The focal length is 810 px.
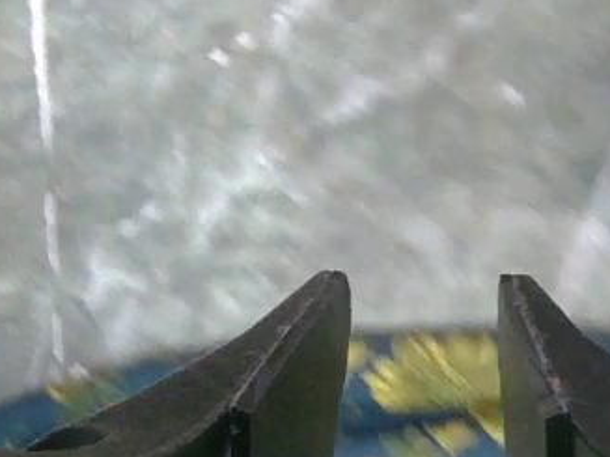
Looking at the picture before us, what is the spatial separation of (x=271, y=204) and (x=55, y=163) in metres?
0.08

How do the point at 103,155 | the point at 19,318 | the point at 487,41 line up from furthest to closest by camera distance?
the point at 19,318 > the point at 103,155 > the point at 487,41

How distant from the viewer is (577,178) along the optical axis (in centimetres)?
20.8

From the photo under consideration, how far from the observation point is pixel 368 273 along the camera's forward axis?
241 mm

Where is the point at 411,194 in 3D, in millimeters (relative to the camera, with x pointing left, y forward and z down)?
(-31, 231, -10)

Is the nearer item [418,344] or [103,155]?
[418,344]

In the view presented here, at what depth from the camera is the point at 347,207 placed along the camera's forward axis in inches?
9.49

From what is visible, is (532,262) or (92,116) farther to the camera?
(92,116)

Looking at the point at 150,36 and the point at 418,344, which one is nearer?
the point at 418,344

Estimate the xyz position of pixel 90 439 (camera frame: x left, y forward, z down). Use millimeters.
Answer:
(18, 77, 19)

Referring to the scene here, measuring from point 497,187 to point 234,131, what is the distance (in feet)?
0.28

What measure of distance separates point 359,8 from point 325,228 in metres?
0.07

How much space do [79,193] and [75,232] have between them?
0.01 m

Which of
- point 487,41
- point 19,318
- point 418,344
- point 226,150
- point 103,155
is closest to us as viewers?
point 487,41

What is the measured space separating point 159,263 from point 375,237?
0.253 feet

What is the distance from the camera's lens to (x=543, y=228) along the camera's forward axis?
0.701 ft

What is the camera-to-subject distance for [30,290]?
0.30 m

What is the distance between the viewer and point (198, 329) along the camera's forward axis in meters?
0.27

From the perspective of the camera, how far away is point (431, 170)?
0.23 metres

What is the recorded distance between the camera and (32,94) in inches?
11.45

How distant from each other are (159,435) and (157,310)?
20.2cm

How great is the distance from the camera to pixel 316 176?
0.24 meters

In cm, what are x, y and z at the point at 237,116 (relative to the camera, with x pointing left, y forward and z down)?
(2.0, 25.5, -3.5)
